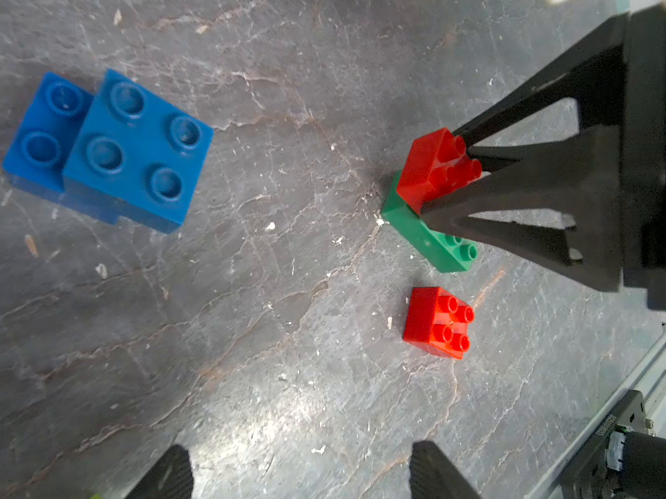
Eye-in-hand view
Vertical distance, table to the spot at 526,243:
6.7 centimeters
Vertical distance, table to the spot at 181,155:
3.8 centimeters
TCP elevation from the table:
5.7 centimeters
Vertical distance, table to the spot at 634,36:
10.9 centimeters
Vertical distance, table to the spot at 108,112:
3.8 centimeters
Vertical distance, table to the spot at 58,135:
2.1 centimeters
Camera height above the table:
14.1 centimeters
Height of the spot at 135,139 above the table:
3.9 centimeters
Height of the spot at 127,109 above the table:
3.9 centimeters
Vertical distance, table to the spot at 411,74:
0.0 centimeters
